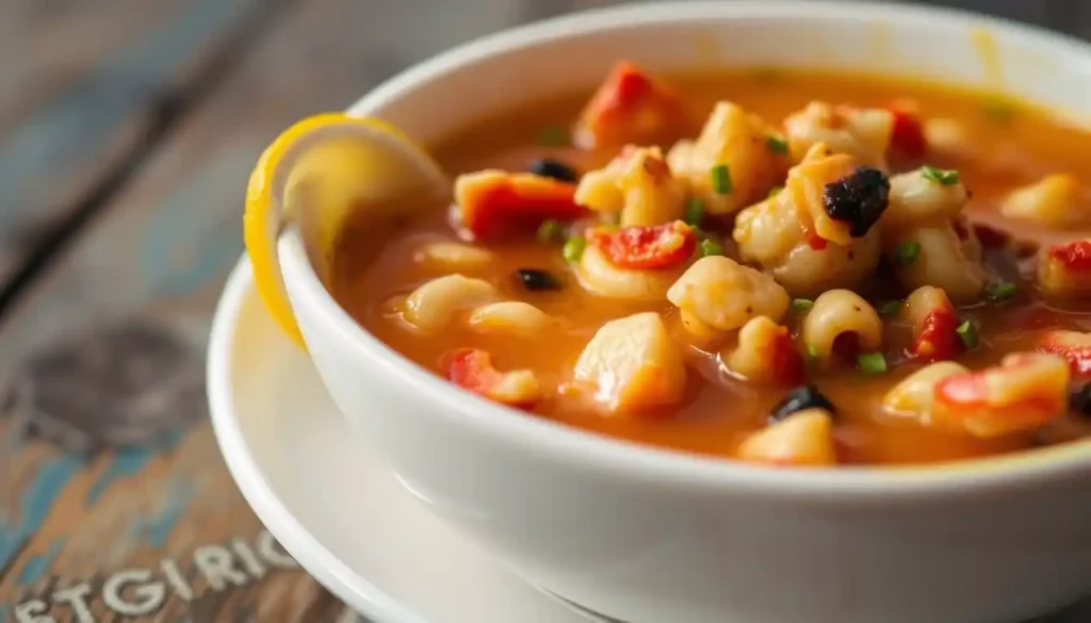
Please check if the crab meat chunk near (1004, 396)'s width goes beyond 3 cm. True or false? false
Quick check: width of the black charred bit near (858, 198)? It's about 1.1 cm across.
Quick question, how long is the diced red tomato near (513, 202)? Maybe 2.7 cm.
